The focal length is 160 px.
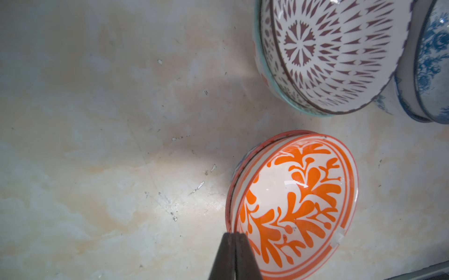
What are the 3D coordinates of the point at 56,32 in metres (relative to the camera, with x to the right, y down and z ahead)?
(-0.127, -0.079, 0.117)

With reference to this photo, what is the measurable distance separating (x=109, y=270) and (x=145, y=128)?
0.138 metres

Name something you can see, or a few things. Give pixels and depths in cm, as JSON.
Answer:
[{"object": "orange-scroll bowl", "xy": [295, 206], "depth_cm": 15.5}]

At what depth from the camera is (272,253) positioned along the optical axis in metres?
0.133

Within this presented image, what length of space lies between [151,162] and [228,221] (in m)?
0.090

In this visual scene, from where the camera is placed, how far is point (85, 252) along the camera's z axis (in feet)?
0.483

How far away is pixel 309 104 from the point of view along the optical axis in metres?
0.104

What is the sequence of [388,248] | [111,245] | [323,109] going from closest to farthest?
1. [323,109]
2. [111,245]
3. [388,248]

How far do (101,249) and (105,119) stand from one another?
11.7cm

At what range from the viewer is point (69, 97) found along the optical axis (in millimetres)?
125

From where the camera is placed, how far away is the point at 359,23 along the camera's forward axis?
0.131 metres

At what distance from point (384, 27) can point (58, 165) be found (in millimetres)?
283

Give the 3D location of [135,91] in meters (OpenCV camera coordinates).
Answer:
(-0.080, -0.044, 0.135)

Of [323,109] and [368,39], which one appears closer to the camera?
[323,109]

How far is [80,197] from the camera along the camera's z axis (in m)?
0.139

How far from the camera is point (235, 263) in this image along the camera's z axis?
0.069 metres

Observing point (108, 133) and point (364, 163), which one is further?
point (364, 163)

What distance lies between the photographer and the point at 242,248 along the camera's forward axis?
72 mm
